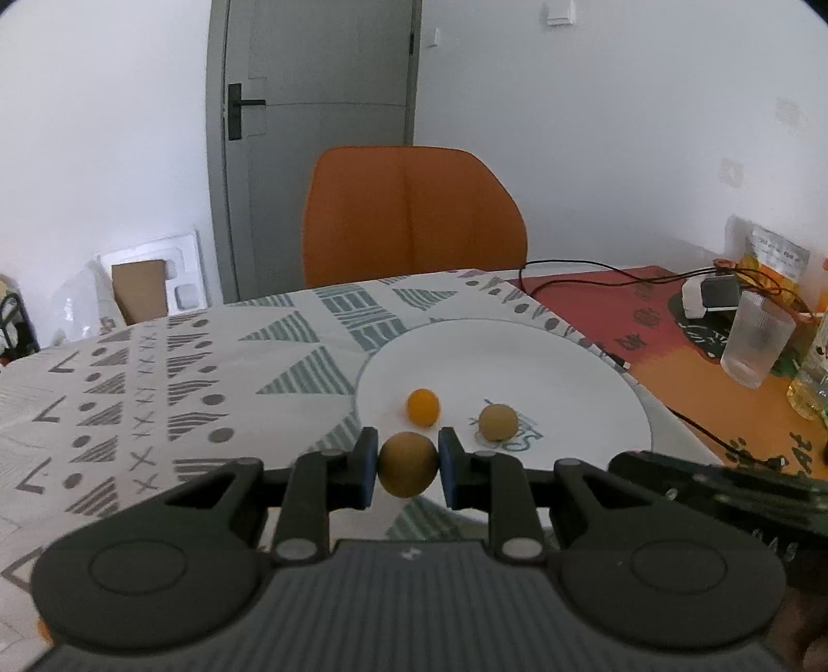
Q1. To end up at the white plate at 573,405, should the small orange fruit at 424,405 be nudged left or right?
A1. right

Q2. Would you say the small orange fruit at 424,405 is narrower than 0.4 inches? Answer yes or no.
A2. no

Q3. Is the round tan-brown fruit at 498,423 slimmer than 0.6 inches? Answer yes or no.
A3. no

